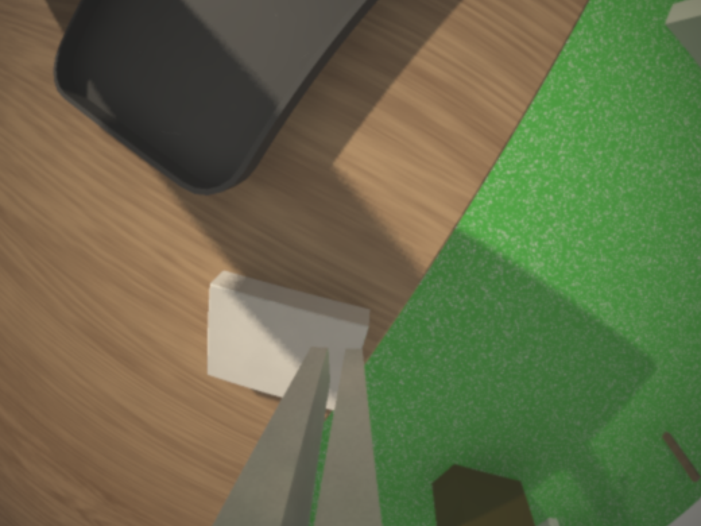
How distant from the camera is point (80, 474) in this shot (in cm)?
36.4

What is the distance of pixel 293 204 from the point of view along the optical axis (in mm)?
204

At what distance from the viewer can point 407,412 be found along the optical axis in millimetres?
1316

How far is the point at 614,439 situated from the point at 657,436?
410 mm

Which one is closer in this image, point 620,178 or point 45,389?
point 45,389

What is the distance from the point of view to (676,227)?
0.95 meters

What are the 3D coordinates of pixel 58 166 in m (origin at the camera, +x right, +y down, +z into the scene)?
(-0.230, -0.076, 0.206)

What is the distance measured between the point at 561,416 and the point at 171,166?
1.69 metres

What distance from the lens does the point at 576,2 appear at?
5.60 inches

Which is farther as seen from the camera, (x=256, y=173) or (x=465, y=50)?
(x=256, y=173)

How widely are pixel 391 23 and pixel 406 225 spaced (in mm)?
117

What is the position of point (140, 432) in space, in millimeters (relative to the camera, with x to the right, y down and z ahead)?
(-223, 175, 299)

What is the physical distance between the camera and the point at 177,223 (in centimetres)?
21.4

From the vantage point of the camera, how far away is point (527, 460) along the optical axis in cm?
140.5

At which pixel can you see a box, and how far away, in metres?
(277, 333), 0.210 metres

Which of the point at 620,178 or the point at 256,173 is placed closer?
the point at 256,173

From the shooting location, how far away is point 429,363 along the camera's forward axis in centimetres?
122.4

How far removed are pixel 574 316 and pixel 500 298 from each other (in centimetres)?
32.9
